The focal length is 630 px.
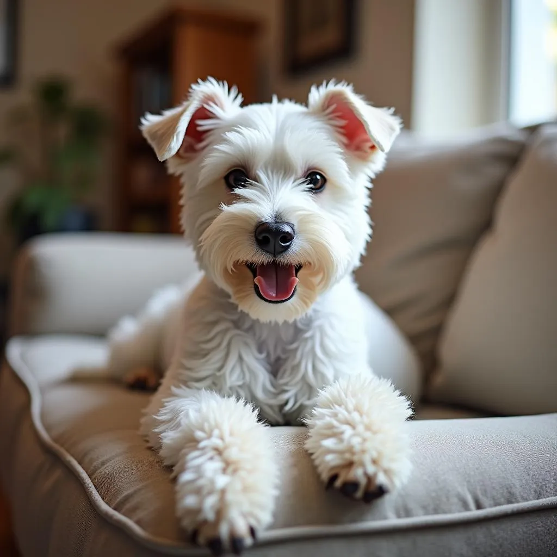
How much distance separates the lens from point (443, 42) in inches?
105

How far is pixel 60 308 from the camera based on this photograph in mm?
2078

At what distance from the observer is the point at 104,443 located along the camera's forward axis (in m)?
1.05

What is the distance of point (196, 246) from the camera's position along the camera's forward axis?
1137 millimetres

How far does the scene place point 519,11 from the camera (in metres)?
2.62

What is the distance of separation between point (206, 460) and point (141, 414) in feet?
1.56

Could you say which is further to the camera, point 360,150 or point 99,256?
point 99,256

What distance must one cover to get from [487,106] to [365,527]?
93.4 inches

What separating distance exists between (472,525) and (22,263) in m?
1.80

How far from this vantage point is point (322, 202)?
1.09 metres

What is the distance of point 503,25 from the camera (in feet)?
8.71

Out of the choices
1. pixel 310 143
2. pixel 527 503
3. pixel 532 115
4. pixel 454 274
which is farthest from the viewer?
pixel 532 115

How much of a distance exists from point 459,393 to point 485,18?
1.98m

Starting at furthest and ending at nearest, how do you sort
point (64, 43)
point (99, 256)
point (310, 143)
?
point (64, 43) > point (99, 256) > point (310, 143)

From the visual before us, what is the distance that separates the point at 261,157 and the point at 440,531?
633 mm

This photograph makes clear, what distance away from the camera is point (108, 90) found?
4789mm

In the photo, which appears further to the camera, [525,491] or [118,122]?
[118,122]

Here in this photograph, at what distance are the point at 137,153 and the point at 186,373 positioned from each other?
3492 mm

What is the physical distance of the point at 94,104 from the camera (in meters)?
4.73

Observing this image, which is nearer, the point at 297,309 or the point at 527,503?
the point at 527,503

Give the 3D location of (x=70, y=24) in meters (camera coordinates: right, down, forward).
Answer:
(-1.54, -1.88, 4.64)

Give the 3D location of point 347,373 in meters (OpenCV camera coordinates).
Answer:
(0.12, 0.17, 1.11)

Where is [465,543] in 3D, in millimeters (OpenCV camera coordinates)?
(239, 339, 802)
